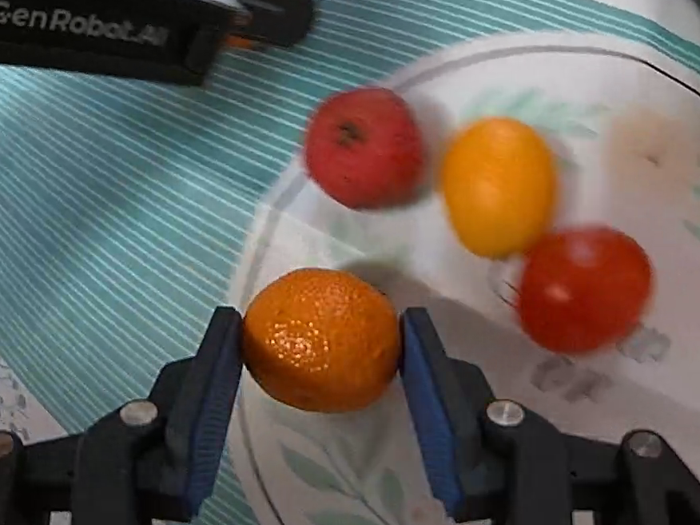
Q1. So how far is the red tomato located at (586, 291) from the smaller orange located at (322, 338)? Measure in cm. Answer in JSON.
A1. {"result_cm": 6.1}

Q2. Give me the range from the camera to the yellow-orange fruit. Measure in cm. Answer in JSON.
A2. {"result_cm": 10.9}

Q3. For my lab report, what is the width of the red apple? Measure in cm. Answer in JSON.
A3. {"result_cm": 3.2}

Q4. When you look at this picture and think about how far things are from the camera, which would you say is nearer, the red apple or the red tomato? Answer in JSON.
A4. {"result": "red tomato"}

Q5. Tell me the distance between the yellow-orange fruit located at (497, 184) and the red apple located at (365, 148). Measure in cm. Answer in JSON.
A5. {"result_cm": 3.4}

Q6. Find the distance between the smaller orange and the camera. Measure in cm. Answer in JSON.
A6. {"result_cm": 10.6}

